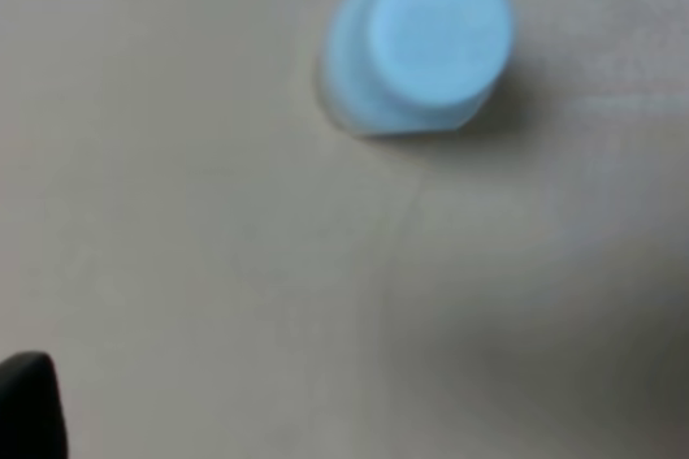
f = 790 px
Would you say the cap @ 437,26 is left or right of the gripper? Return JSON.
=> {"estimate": "right"}
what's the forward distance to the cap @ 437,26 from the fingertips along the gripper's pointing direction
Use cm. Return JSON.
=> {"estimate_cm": 9.1}
